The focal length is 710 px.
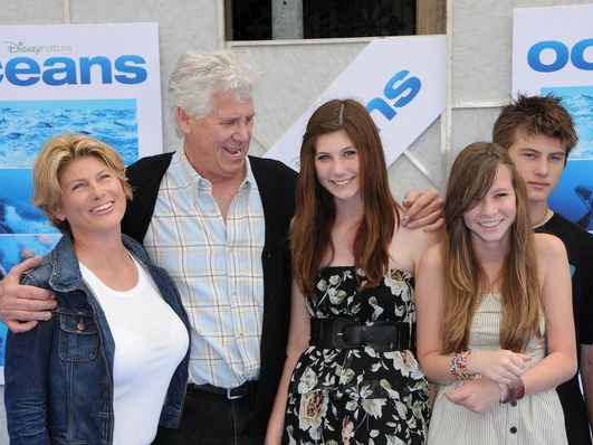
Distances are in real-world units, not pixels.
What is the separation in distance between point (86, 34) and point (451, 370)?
287 centimetres

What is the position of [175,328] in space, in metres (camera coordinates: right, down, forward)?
(-0.34, 0.30, 2.04)

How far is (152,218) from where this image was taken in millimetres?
2228

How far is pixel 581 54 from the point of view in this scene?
3.63 metres

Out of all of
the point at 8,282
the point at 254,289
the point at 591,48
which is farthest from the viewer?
the point at 591,48

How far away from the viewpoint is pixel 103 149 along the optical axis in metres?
1.99

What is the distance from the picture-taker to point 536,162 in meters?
2.30

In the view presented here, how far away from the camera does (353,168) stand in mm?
2097

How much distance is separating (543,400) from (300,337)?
0.74 m

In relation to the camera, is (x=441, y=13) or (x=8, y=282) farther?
(x=441, y=13)

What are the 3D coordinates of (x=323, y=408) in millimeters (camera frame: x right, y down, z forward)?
(77, 537, 2058)

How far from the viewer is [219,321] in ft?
7.10

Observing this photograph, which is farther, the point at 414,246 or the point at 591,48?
the point at 591,48

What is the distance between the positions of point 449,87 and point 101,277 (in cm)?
245

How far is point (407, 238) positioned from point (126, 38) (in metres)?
2.38

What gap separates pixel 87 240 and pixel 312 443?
87 cm

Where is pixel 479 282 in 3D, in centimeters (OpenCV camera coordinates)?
(52, 17, 204)

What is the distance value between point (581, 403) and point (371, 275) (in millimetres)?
806

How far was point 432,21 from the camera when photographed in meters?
3.90

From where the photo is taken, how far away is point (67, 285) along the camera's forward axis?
1854mm

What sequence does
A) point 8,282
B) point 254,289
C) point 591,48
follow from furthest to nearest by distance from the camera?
point 591,48 > point 254,289 > point 8,282

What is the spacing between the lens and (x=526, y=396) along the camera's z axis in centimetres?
197

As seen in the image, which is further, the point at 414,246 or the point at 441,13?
the point at 441,13
